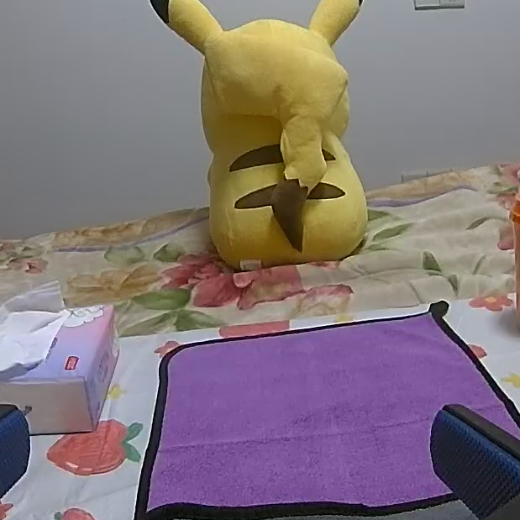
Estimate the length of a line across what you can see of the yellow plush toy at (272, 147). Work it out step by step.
Physical size ≈ 35.7 cm
Opposite edges: (261, 19), (282, 263)
Apparent size = √((282 - 261)² + (263 - 19)²) = 245 px
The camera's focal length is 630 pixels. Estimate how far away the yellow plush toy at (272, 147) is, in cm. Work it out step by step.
Depth = focal length · physical size / apparent size = 630 · 35.7 / 245 = 91.8 cm
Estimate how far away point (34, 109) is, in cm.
178.6
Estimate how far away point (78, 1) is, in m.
1.690
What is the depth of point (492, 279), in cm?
76.0
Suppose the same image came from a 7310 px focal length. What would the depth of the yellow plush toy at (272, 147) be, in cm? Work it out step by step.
Depth = focal length · physical size / apparent size = 7310 · 35.7 / 245 = 1065.2 cm
